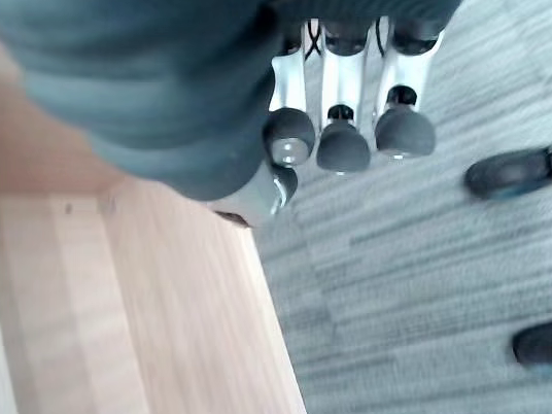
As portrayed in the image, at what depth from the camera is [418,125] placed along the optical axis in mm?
121

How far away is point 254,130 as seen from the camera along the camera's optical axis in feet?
0.271

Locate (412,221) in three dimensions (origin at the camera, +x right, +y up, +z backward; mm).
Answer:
(240, -27, -572)

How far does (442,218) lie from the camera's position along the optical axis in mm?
557

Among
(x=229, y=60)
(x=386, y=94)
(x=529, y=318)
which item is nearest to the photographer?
(x=229, y=60)

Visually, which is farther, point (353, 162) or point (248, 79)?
point (353, 162)

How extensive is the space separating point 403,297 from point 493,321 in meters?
0.142

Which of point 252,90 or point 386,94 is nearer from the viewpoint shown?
point 252,90

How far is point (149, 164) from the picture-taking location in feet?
0.241

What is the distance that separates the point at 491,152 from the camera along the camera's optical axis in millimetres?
521

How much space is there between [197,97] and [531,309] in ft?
2.139

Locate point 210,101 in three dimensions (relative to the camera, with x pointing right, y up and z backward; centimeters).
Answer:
(-1.3, 2.0, -6.3)

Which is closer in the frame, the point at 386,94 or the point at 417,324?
the point at 386,94

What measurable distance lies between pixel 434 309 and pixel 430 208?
0.587 feet

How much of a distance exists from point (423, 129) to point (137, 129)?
0.330 feet

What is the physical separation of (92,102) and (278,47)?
0.039 meters

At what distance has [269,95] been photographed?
0.081m

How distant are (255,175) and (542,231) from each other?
598mm

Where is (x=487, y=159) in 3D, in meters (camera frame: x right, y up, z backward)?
(0.337, 0.076, -0.523)

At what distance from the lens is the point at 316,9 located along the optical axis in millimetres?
70

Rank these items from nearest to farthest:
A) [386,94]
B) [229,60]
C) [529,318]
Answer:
[229,60] < [386,94] < [529,318]

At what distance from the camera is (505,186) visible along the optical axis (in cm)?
51.1

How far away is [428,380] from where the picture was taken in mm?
574
